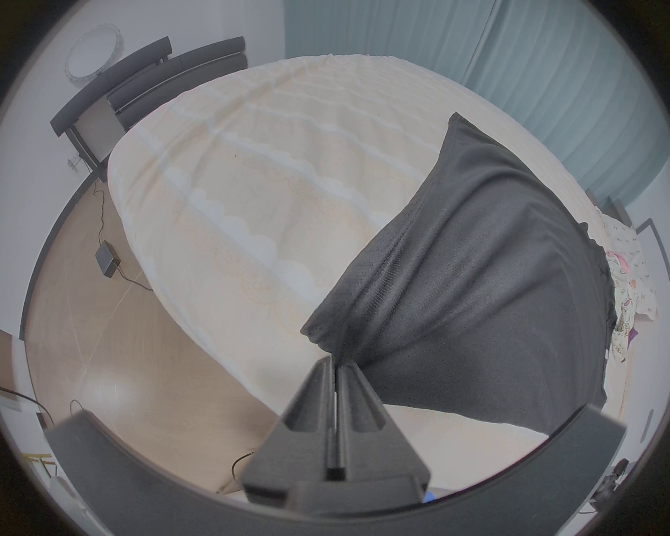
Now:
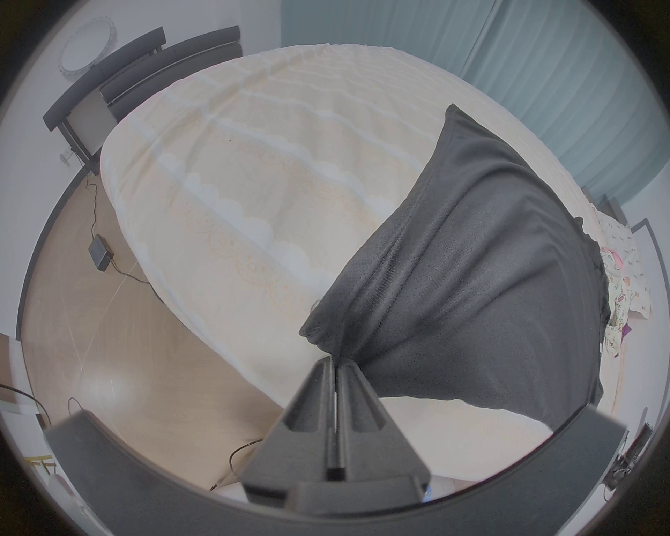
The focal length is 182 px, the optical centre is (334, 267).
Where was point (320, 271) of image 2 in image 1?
[324, 289]
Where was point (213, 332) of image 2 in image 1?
[218, 347]
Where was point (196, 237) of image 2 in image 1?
[202, 253]
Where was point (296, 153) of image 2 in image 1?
[300, 169]
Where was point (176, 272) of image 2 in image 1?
[182, 287]
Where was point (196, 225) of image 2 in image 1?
[202, 241]
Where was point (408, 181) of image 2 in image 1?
[412, 196]
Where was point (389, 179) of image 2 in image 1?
[393, 194]
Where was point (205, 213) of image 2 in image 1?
[210, 229]
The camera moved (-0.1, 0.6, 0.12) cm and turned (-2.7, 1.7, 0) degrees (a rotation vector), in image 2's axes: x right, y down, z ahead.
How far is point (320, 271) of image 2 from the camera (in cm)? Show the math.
Same point in image 1: (324, 289)
Lens distortion: small
Without the rotation = (324, 289) rotated by (2.7, -1.7, 0) degrees = (319, 280)
Disparity in y = 280 - 271 = 9 px, too small to triangulate
Depth ~ 10.7 cm
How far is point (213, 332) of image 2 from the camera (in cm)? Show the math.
Same point in image 1: (218, 347)
Lens distortion: too large to triangulate
Depth ~ 9.7 cm
